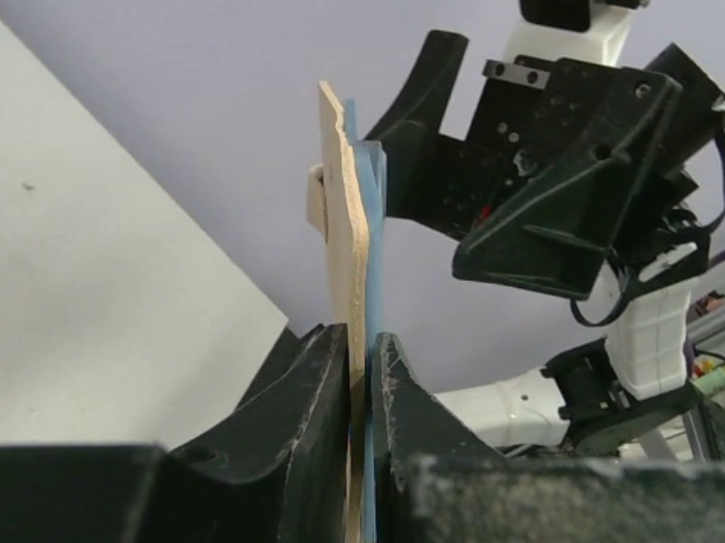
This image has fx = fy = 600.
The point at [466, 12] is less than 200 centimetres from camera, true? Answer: Yes.
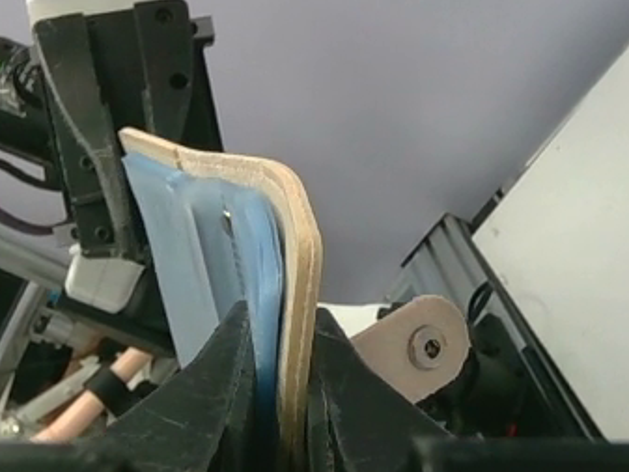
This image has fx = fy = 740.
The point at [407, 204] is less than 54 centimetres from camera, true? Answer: No.
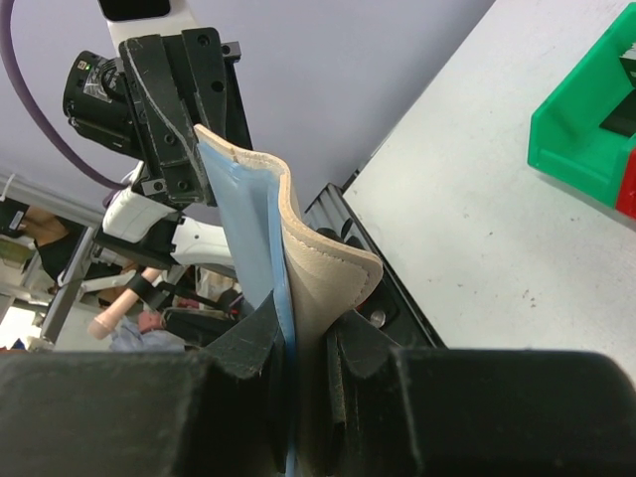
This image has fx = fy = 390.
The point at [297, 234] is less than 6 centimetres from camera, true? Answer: No.
